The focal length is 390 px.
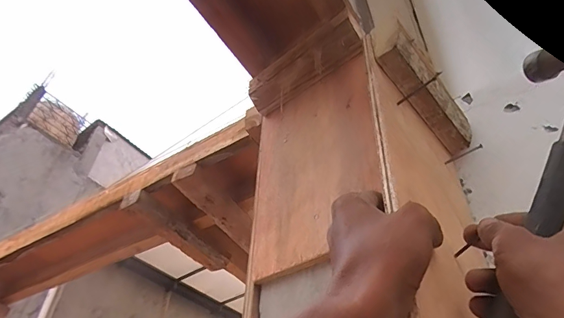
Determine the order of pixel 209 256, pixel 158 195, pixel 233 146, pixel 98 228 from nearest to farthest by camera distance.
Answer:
pixel 233 146 → pixel 158 195 → pixel 209 256 → pixel 98 228

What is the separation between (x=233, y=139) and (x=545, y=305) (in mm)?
597

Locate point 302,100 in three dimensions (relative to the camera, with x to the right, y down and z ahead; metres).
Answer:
(0.029, -0.082, 0.552)

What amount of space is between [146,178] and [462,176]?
639mm

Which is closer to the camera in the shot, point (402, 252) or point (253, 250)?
point (402, 252)

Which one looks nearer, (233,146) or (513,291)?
(513,291)

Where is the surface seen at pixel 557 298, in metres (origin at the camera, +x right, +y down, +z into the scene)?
(0.141, 0.071, 0.199)

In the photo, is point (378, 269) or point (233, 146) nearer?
point (378, 269)

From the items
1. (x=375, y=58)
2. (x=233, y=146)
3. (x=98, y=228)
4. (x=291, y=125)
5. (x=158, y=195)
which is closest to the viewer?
(x=375, y=58)

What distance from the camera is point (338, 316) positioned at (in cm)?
20.5

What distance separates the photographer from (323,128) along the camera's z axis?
0.485m

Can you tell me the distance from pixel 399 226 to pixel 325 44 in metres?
0.366

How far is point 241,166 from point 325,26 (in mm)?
348

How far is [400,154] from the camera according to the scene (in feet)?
1.117

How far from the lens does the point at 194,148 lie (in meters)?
0.824

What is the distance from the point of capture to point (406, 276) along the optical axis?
221 mm

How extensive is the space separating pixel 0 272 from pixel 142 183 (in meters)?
0.754

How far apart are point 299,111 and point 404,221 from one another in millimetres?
324

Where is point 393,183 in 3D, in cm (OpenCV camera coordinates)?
(8.6, 1.9, 30.1)

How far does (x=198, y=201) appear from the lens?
0.811m

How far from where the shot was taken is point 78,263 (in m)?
1.139

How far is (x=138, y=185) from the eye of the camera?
0.848m

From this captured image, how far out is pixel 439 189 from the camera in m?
0.382
